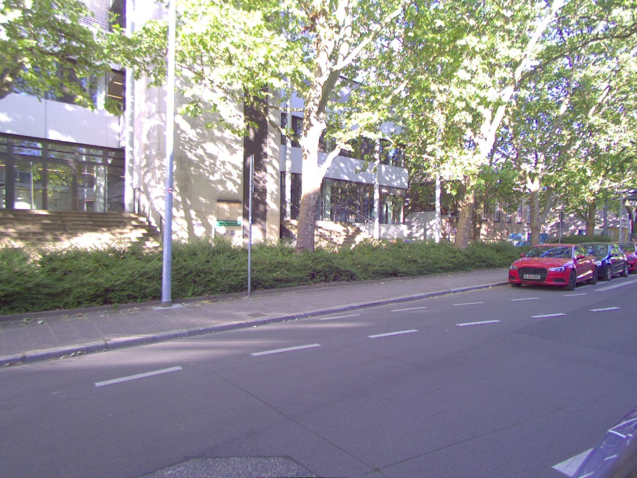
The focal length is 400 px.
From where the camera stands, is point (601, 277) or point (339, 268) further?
point (601, 277)

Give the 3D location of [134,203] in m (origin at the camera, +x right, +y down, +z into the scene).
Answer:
(-8.02, -1.48, 16.88)

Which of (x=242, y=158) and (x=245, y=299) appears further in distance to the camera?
(x=242, y=158)

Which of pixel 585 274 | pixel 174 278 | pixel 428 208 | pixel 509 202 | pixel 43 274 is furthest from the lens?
pixel 509 202

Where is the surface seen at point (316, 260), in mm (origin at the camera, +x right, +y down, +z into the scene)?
(-52, 593, 11227)

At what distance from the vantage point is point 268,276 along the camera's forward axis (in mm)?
9891

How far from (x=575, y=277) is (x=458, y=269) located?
4.20m

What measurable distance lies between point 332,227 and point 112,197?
39.8 feet

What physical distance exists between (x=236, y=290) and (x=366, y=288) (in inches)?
147

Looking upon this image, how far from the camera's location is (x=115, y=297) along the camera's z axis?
752 cm

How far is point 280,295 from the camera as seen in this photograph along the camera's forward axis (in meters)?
9.34

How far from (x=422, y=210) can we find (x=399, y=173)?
1151cm

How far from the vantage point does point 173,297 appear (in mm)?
8235

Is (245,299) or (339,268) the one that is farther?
(339,268)

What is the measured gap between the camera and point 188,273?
29.6 ft

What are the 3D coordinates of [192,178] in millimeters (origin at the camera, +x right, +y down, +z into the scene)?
(-5402, -2505, 16748)

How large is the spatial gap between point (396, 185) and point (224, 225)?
2001cm

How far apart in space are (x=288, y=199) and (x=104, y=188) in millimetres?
9145

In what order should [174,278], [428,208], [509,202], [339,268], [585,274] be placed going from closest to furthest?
[174,278] → [339,268] → [585,274] → [428,208] → [509,202]

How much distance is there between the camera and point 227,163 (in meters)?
17.9

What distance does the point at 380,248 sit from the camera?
14106 millimetres

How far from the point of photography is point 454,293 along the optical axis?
1135 cm

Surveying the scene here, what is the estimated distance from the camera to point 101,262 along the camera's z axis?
27.3 ft
